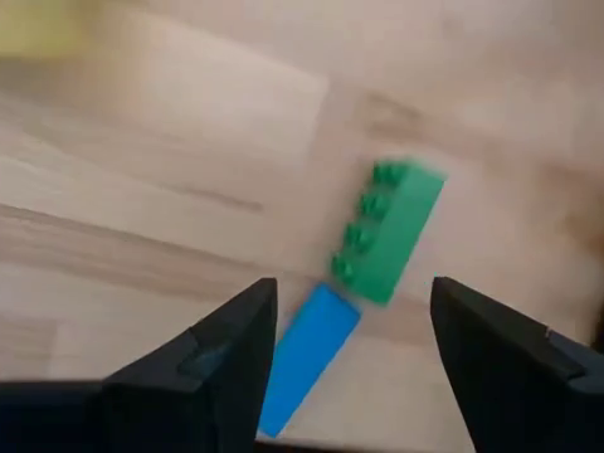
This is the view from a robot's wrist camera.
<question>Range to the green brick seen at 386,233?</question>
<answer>I'd say 17.8 cm.</answer>
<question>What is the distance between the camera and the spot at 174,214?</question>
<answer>It's about 19.7 cm away.</answer>
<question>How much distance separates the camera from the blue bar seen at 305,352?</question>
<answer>Approximately 20.7 cm.</answer>
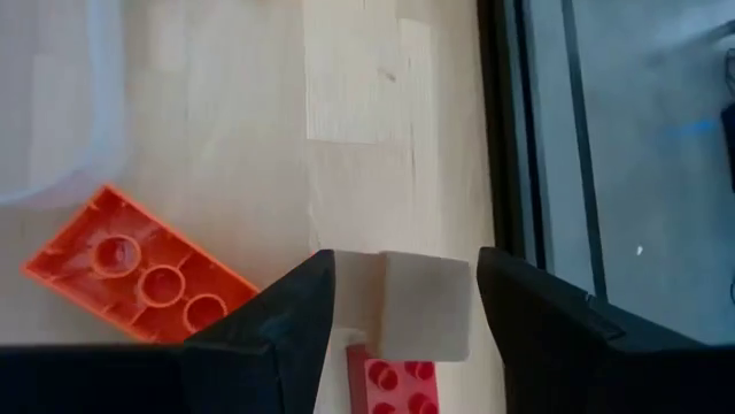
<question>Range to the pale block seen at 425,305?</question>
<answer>I'd say 10.9 cm.</answer>
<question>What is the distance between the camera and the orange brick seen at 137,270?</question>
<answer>It's about 11.1 cm away.</answer>
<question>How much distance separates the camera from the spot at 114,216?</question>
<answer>Approximately 11.0 cm.</answer>
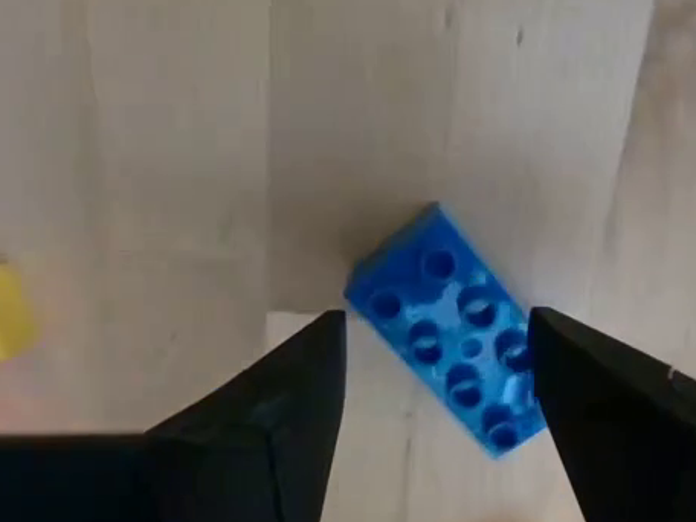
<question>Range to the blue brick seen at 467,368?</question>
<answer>I'd say 12.4 cm.</answer>
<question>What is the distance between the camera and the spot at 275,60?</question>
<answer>It's about 12.8 cm away.</answer>
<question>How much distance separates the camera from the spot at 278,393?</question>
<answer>Approximately 6.9 cm.</answer>
